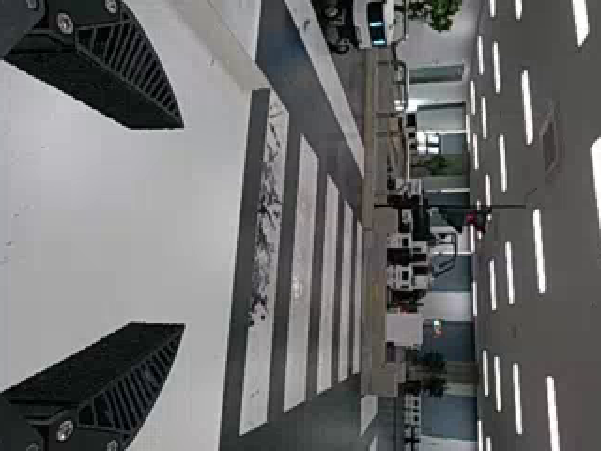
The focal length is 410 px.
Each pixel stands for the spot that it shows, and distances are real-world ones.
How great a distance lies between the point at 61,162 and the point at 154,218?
140mm

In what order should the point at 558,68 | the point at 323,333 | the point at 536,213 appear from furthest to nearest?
the point at 536,213, the point at 558,68, the point at 323,333

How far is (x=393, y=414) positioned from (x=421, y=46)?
10.484 meters

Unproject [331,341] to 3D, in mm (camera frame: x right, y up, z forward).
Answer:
(344, -1268, 4466)

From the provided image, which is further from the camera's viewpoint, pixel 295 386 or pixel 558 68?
pixel 558 68

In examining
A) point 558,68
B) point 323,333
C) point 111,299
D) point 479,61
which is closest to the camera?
point 111,299

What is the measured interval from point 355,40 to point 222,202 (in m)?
4.441

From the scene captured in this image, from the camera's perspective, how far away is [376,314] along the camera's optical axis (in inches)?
283.90

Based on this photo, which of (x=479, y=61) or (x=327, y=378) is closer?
(x=327, y=378)

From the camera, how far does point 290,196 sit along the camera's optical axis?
325.6 centimetres

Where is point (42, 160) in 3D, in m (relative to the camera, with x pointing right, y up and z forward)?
(-0.223, 0.056, 0.364)

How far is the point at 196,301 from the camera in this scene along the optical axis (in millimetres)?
587

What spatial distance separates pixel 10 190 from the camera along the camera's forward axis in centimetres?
33.7

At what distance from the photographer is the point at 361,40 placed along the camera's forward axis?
4495 mm

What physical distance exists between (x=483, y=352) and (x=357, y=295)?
7.818 m

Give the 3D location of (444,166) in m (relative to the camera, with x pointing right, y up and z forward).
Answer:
(4.487, 1.848, 12.462)

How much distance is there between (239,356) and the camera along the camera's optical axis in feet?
7.817

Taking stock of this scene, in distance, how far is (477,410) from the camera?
1322.3 centimetres

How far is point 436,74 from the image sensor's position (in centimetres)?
1211.7

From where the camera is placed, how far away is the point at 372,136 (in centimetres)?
699.1

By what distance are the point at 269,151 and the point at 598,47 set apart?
3.526 meters

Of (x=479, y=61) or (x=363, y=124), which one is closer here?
(x=363, y=124)

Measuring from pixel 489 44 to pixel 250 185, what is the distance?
9589mm
